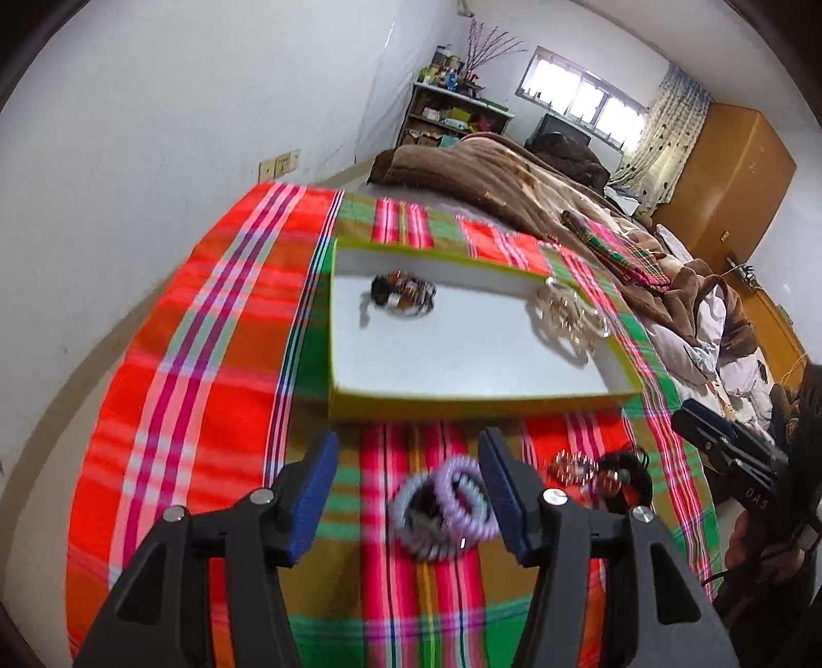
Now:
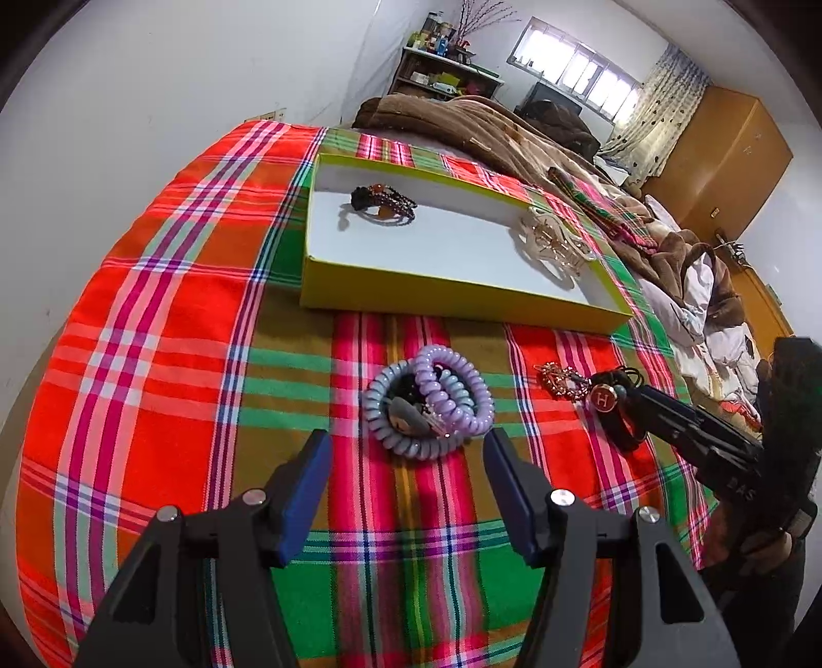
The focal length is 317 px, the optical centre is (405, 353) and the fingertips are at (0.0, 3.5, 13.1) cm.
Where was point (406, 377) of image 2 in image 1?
[428, 490]
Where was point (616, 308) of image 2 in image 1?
[628, 384]
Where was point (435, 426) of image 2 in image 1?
[453, 534]
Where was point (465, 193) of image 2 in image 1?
[482, 272]
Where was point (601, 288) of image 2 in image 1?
[615, 361]
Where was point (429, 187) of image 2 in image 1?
[447, 268]
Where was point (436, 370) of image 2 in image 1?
[454, 483]
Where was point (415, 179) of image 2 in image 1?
[433, 261]
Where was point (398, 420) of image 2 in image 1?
[420, 530]
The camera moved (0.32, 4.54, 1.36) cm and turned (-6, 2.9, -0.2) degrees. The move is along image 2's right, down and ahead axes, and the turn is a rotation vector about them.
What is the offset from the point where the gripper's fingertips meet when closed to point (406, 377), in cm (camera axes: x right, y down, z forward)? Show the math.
Match in image 1: (428, 490)
Lens distortion: too large to triangulate
Depth by eye ~ 15.2 cm
Right of the camera = (x - centre x) * depth / focal length = (406 - 405) * 15.2 / 317 = 0.0 cm
Down from the camera = (y - centre y) * depth / focal length = (377 - 353) * 15.2 / 317 = 1.2 cm
Offset = (right, down, depth) - fingertips = (0.0, 1.2, 15.2) - (0.0, 3.5, 13.1) = (0.0, -2.3, 2.1) cm
Would closing now pinch that exact spot? no
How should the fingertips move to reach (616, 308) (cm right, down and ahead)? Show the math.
Match in image 1: (628, 384)
Lens distortion: too large to triangulate
Depth by eye ~ 25.4 cm
Right of the camera ~ 20.3 cm
Down from the camera ~ -4.3 cm
Offset = (right, down, depth) - fingertips = (20.3, -4.3, 25.4) - (0.0, 3.5, 13.1) = (20.3, -7.8, 12.3) cm
Would closing now pinch that exact spot? no
